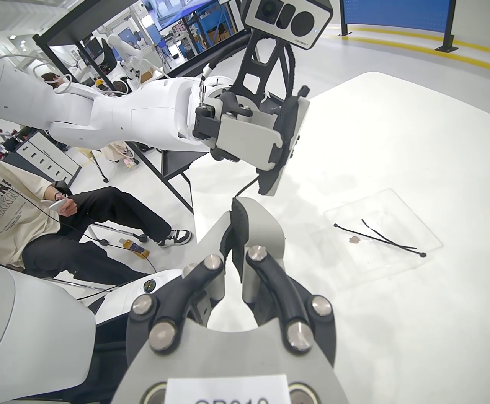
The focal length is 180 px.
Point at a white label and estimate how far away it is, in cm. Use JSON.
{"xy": [255, 389], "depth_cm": 5.0}
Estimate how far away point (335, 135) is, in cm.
38.5
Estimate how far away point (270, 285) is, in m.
0.073
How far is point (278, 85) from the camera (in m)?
1.962
